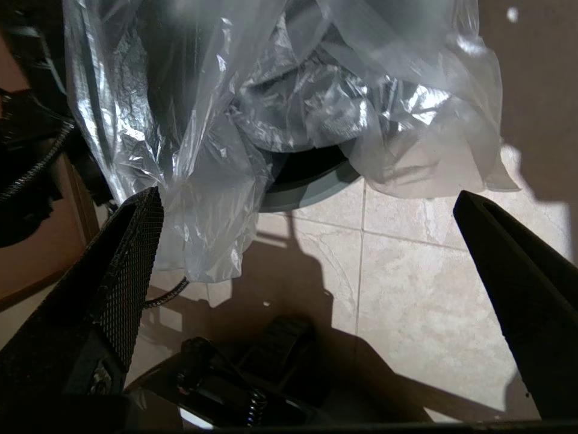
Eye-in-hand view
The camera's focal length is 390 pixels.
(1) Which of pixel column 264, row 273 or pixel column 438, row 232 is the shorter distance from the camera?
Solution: pixel column 438, row 232
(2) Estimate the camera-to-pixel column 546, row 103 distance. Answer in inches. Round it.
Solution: 15
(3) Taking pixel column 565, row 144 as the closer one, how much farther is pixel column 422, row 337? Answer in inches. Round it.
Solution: 7
